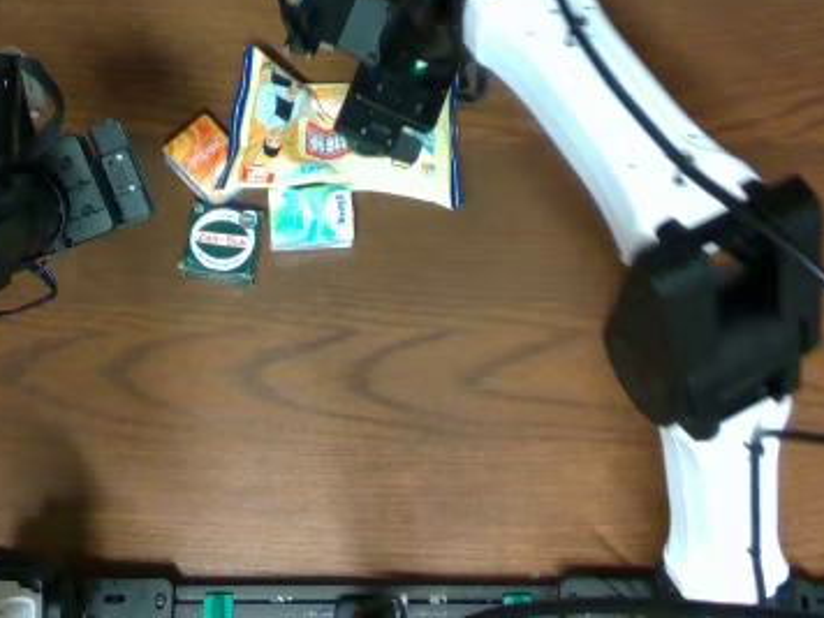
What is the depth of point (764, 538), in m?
0.627
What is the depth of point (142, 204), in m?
0.664
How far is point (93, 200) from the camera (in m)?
0.647
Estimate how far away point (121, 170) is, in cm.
66.3
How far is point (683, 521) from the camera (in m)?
0.649
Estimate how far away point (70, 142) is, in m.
0.644
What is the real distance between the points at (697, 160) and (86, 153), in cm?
35.0
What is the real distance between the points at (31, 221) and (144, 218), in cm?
8.6
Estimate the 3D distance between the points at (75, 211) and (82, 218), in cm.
0.6
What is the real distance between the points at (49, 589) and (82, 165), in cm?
27.9
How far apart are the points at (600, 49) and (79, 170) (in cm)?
31.3
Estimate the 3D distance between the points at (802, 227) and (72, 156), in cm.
40.7
